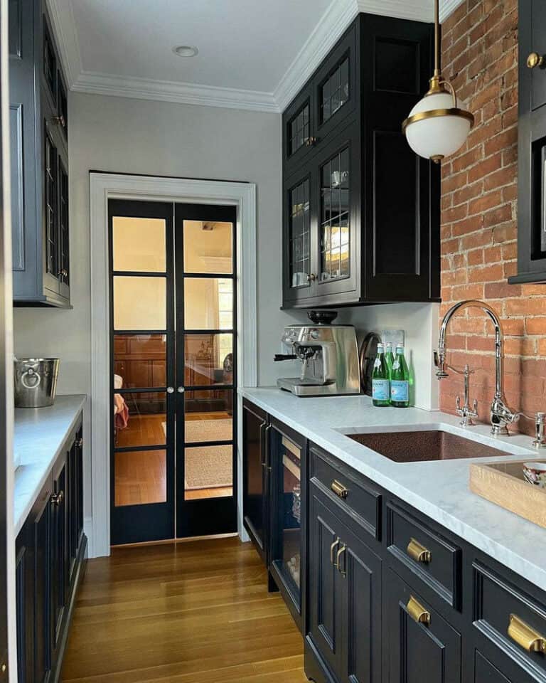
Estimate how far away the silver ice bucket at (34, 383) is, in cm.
276.4
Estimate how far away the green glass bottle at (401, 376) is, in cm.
258.8
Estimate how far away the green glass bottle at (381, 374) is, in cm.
260.7
